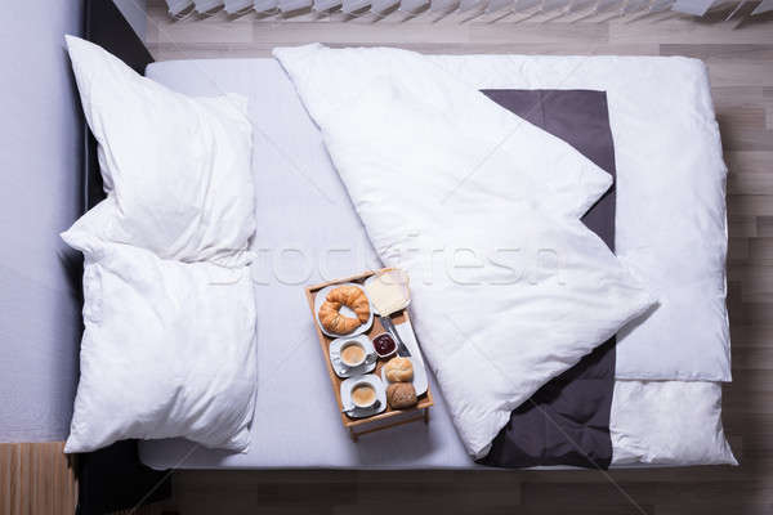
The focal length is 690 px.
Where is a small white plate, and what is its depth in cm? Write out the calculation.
Pixel: (414, 359)
Endpoints: (403, 322), (420, 394)
Size in pixels = sqrt((420 - 403)^2 + (394 - 322)^2) = 74 px
Physical size: about 23.7 cm
Distance from the camera = focal length * physical size / size in pixels = 690 * 23.7 / 74 = 221.0 cm
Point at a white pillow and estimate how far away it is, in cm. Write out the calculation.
Pixel: (166, 162)
Endpoints: (71, 36), (238, 263)
Size in pixels = sqrt((238 - 71)^2 + (263 - 36)^2) = 282 px
Physical size: about 89.4 cm
Distance from the camera = focal length * physical size / size in pixels = 690 * 89.4 / 282 = 218.7 cm
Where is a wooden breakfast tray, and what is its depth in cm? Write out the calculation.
Pixel: (336, 381)
Endpoints: (329, 281), (391, 426)
Size in pixels = sqrt((391 - 329)^2 + (426 - 281)^2) = 158 px
Physical size: about 51.7 cm
Distance from the camera = focal length * physical size / size in pixels = 690 * 51.7 / 158 = 225.8 cm
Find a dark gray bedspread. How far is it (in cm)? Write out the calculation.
Pixel: (590, 379)
Endpoints: (562, 464), (575, 90)
Size in pixels = sqrt((575 - 562)^2 + (464 - 90)^2) = 374 px
Physical size: about 120.5 cm
Distance from the camera = focal length * physical size / size in pixels = 690 * 120.5 / 374 = 222.3 cm
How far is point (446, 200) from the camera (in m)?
2.267
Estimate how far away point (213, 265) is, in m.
2.269
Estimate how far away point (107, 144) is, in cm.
209.9
